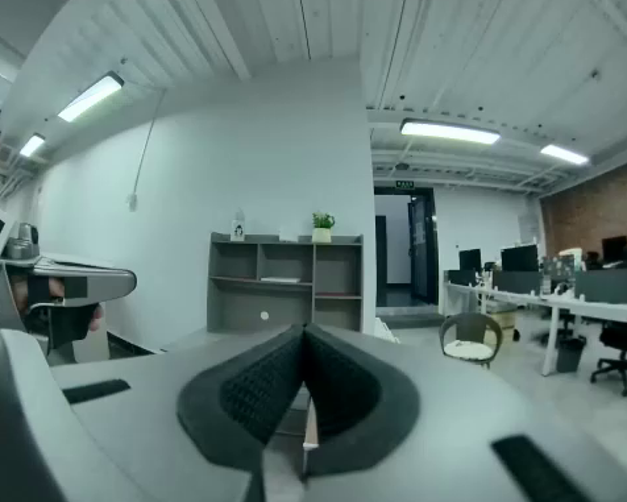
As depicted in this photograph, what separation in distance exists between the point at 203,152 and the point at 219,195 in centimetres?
41.8

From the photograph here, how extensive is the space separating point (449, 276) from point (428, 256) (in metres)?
0.596

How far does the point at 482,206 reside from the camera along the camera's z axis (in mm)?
3444

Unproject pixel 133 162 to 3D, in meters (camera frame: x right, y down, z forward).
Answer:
(-1.686, -0.792, 1.338)

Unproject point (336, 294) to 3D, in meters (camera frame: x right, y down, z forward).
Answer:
(0.123, 0.233, 1.052)

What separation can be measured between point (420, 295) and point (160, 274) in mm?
4310

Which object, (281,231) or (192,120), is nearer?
(281,231)

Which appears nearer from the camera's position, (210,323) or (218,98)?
(210,323)

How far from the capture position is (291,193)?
1175mm

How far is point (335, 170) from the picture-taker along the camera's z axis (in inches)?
45.79

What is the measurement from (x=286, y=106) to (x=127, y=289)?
153.2 cm

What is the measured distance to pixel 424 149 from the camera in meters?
2.548

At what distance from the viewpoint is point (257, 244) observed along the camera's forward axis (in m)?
1.162

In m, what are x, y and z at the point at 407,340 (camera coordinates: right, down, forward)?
(1.380, 1.331, 2.693)

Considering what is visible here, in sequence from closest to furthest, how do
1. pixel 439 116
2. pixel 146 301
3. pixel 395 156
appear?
pixel 146 301
pixel 439 116
pixel 395 156

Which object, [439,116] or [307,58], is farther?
[439,116]

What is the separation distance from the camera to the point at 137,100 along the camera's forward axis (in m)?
1.429

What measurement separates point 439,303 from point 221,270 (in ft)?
12.618

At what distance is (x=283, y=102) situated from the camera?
48.22 inches

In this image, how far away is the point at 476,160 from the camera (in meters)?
2.457

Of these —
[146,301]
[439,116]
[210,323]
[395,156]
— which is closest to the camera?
[210,323]

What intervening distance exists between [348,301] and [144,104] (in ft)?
9.184

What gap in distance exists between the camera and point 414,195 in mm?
3813
